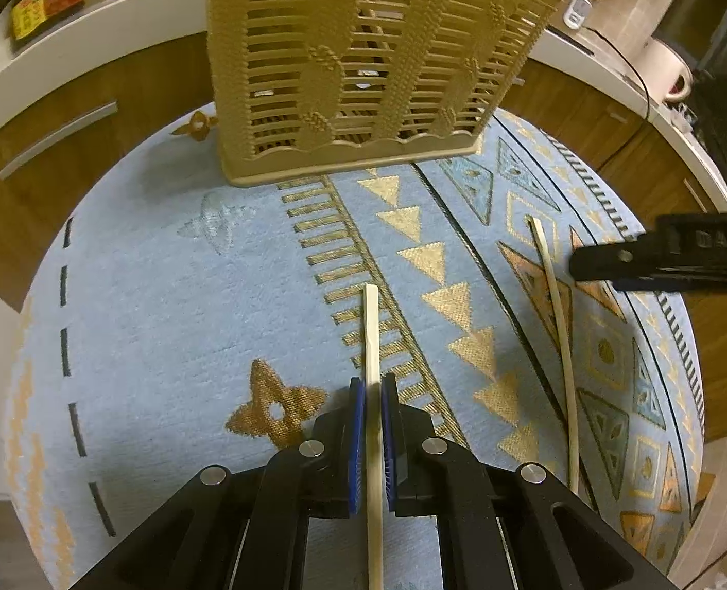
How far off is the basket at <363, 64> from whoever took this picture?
Maybe 120 mm.
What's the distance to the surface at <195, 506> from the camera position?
54 mm from the camera.
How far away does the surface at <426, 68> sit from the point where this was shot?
The depth is 131 mm.
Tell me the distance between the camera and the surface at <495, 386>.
It's 140 mm away.
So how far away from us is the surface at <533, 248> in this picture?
It's about 186 mm away.
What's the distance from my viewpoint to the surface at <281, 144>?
Approximately 153 mm.
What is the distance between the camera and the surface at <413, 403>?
The camera is 131 mm from the surface at <413, 403>.
